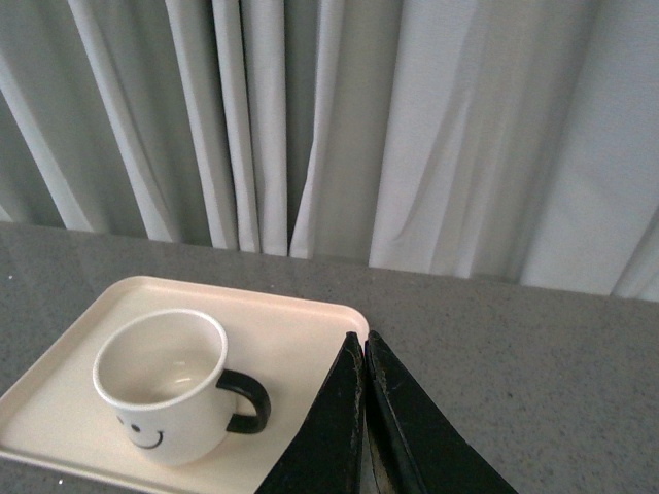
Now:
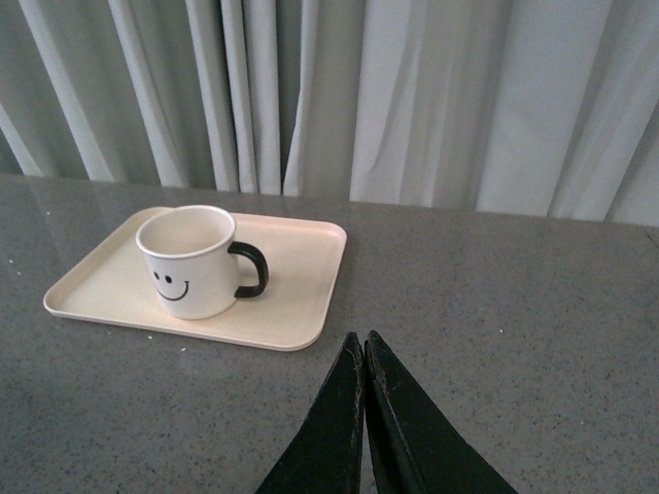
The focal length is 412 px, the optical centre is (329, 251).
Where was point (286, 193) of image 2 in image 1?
[294, 255]
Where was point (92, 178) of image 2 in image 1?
[68, 226]
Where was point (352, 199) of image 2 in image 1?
[372, 264]
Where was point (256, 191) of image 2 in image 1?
[259, 251]
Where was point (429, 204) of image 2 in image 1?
[466, 275]
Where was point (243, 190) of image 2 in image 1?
[243, 249]
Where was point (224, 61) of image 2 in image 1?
[221, 104]
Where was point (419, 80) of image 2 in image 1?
[465, 139]
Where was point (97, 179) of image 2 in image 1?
[74, 228]
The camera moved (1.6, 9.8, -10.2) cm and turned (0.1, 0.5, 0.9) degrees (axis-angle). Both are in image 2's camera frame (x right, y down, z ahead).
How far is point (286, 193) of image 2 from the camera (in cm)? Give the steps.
Same point in image 1: (294, 255)
Lens distortion: small
Corrected for the turn = (294, 255) rotated by (-0.1, -0.5, -0.9) degrees = (290, 256)
Shift in y = 256 − 193 = 63 px
Pixels from centre = 256 − 251 = 5 px
Depth = (focal length × move down − pixels from centre × move ahead) / shift = (412 × 9.8 − 5 × (-10.2)) / 63 = (4037.6 − (-51)) / 63 = 4088.6 / 63 = 64.9 cm
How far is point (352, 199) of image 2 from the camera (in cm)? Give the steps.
Same point in image 1: (372, 264)
Lens distortion: small
Corrected for the turn = (372, 264) rotated by (-0.1, -0.5, -0.9) degrees = (369, 264)
Shift in y = 264 − 199 = 65 px
Pixels from centre = 264 − 251 = 13 px
Depth = (focal length × move down − pixels from centre × move ahead) / shift = (412 × 9.8 − 13 × (-10.2)) / 65 = (4037.6 − (-132.6)) / 65 = 4170.2 / 65 = 64.2 cm
